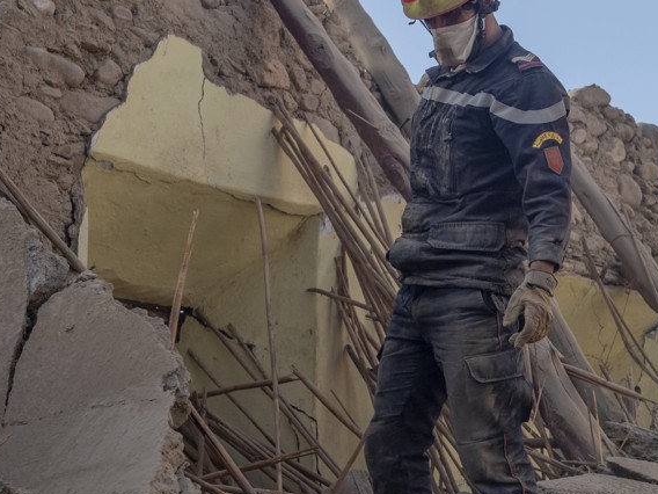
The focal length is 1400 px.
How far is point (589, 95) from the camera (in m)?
9.28
